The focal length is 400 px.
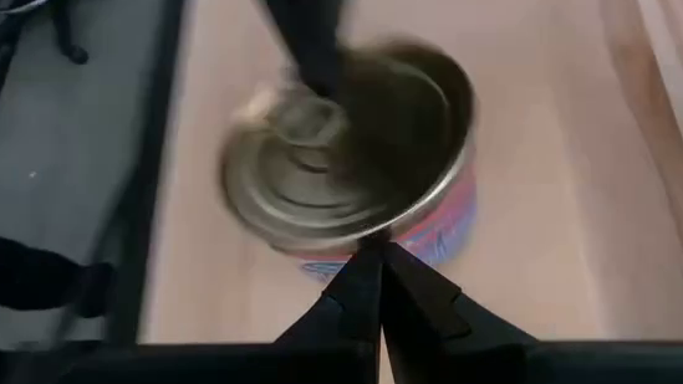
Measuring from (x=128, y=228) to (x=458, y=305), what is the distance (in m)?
0.177

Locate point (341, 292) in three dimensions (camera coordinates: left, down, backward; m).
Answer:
(0.000, 0.019, -0.075)

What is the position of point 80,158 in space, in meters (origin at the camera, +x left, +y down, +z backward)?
(0.871, -0.112, -1.340)

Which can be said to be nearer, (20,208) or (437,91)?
(437,91)

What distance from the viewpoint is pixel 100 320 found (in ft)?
0.584

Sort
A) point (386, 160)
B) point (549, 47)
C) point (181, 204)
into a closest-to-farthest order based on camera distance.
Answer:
1. point (386, 160)
2. point (549, 47)
3. point (181, 204)

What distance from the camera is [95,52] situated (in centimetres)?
149.8

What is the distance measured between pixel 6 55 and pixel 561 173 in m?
2.140

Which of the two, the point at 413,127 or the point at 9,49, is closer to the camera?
the point at 413,127

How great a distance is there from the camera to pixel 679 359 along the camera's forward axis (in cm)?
3.5

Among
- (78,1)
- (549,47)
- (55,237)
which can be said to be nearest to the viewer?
(549,47)

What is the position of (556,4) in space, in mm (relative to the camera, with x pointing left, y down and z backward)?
(-97, -84, -179)

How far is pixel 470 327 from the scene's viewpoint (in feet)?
0.202

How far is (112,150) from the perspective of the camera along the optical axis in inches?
51.70

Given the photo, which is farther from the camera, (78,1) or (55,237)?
(78,1)

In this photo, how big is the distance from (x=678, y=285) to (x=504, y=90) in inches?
3.74

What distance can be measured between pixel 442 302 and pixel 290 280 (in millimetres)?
107

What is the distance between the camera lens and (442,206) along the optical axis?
122 mm

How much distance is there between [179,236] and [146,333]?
0.145 feet

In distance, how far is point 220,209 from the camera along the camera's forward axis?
0.188m

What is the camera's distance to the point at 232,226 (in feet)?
0.602

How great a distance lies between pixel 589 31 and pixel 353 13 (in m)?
0.108

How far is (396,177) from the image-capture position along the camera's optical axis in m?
0.117
